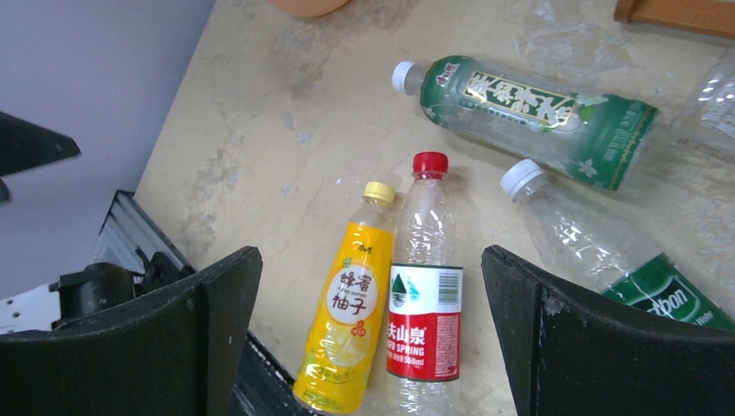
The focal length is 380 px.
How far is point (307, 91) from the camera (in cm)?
48.5
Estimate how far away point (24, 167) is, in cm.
24.3
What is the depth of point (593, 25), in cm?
31.9
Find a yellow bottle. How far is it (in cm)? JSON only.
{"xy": [330, 385], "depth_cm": 32.8}
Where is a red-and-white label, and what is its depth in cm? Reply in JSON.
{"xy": [425, 296], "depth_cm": 29.9}
